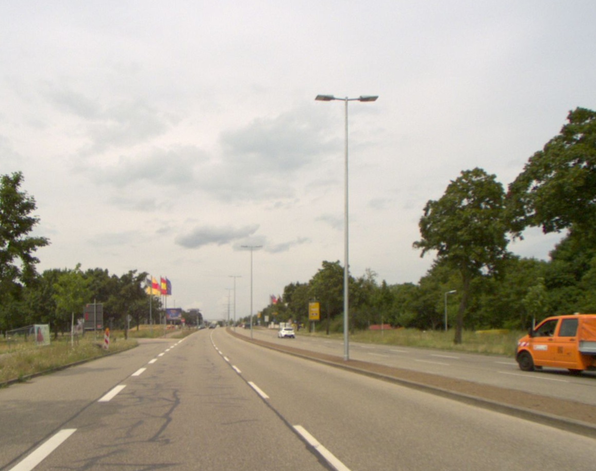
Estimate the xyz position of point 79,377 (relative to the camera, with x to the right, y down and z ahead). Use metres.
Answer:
(-7.81, 4.92, 15.00)

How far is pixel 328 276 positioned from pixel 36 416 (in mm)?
53868

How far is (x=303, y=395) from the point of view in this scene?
35.7 ft

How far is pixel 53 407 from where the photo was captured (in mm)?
8898

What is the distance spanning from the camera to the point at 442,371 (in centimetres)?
1762

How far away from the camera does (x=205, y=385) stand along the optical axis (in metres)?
12.7

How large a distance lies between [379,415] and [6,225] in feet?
45.5

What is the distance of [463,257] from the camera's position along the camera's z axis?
114 ft

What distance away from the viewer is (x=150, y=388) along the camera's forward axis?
1218 cm

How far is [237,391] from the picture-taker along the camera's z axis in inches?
460

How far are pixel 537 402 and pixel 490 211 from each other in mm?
26881

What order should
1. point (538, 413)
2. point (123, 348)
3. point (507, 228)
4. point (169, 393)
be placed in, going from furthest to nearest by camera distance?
point (123, 348) > point (507, 228) > point (169, 393) > point (538, 413)

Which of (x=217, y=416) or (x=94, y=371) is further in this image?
(x=94, y=371)

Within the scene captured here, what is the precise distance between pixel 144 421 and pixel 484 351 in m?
27.1

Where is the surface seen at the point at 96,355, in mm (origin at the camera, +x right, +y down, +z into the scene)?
(-11376, 6505, 24082)

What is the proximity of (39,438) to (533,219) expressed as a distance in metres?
25.0

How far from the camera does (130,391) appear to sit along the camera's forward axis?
11473 mm

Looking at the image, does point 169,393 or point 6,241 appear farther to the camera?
point 6,241

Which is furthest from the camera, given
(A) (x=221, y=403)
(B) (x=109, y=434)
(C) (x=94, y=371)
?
(C) (x=94, y=371)

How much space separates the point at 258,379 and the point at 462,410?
661 centimetres

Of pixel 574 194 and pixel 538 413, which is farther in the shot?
pixel 574 194

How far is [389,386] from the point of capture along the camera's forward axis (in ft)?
40.2

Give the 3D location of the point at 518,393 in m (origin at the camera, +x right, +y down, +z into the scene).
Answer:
(4.88, 3.71, 11.67)
